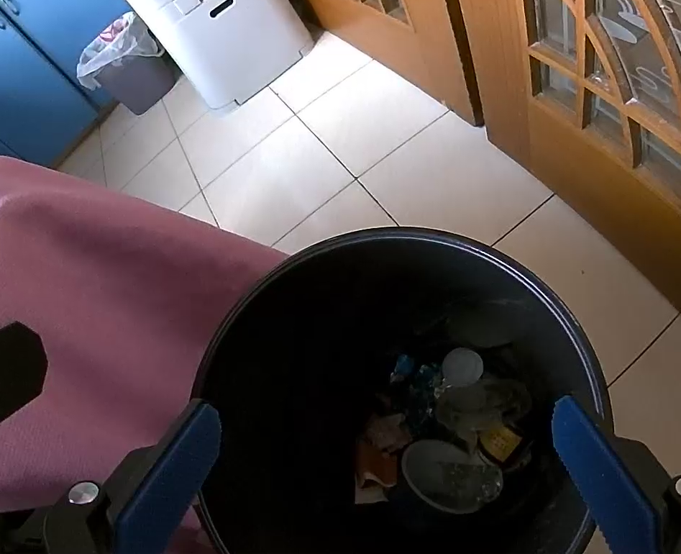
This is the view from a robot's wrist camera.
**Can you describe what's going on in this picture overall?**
The camera is looking down into a dark container with a mix of discarded-looking items at the bottom, with blue-padded gripper fingers on either side. Around it are a pinkish cloth-like surface, a light floor and wooden panels with glass. Blue cabinet doors and a smaller container with a plastic liner are in the background.

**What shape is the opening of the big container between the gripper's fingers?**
Round

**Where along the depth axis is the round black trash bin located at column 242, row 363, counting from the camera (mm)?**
265 millimeters

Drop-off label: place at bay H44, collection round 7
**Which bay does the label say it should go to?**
It should go to bay H44.

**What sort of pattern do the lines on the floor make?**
Dark, thin lines divide the pale floor into a grid of tiles.

